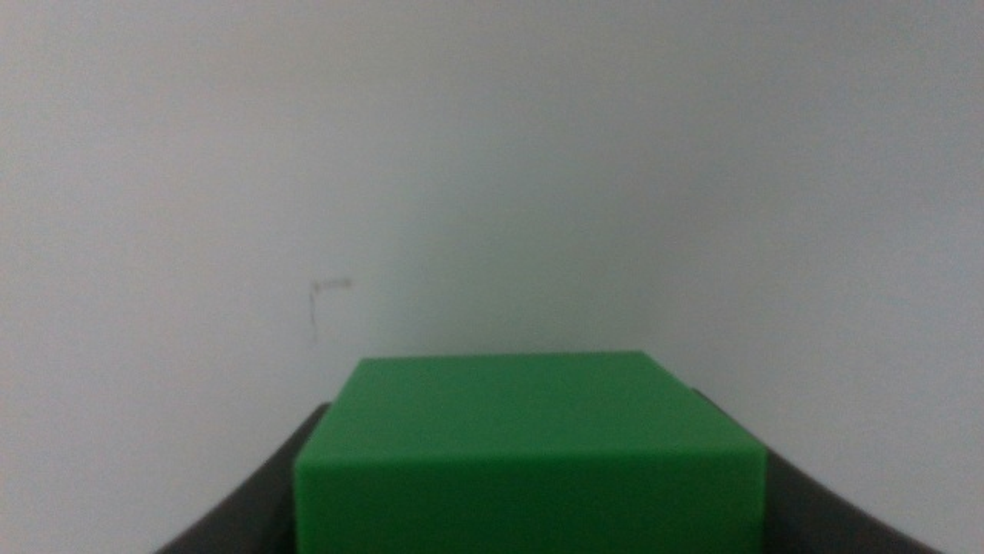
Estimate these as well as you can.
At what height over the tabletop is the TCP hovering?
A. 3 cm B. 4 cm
A.
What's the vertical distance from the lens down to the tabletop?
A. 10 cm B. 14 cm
B.
